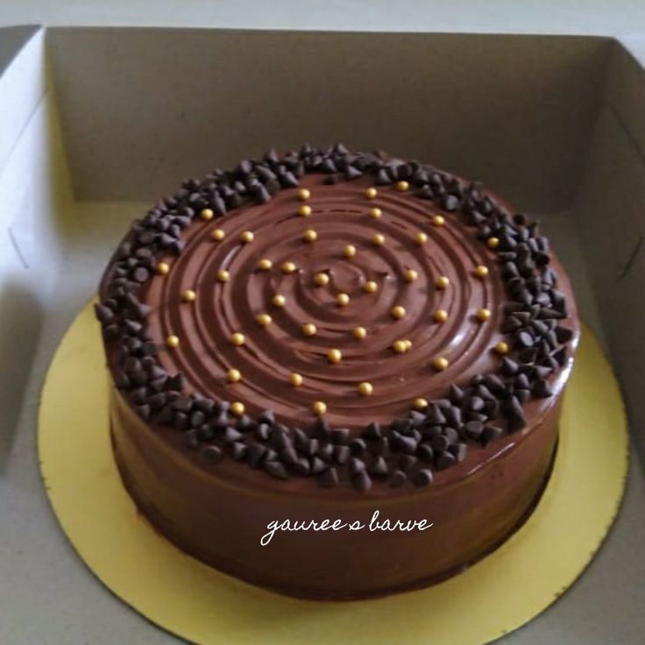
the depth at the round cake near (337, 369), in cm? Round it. 56 cm
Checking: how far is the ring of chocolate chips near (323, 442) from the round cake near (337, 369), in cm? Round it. 4 cm
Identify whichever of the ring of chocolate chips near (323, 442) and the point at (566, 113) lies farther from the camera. the point at (566, 113)
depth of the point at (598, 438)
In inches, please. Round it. 24 in
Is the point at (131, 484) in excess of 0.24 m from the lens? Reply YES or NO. YES
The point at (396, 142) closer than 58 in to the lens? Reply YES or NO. YES
